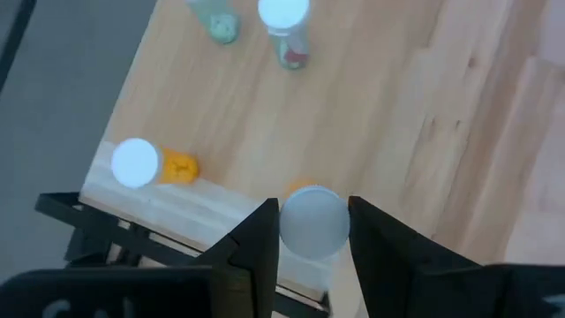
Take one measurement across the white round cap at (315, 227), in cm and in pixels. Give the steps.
Physical size: about 2.7 cm
Edges: (315, 185), (315, 260)
Apparent size = 260 - 185 = 75 px
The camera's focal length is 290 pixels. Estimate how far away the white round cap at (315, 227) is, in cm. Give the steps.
Distance from the camera = focal length * physical size / apparent size = 290 * 2.7 / 75 = 10.4 cm
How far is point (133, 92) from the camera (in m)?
0.217
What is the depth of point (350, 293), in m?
0.334
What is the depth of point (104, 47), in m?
1.246
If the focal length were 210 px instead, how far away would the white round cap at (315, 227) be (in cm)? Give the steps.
Distance from the camera = focal length * physical size / apparent size = 210 * 2.7 / 75 = 7.6 cm
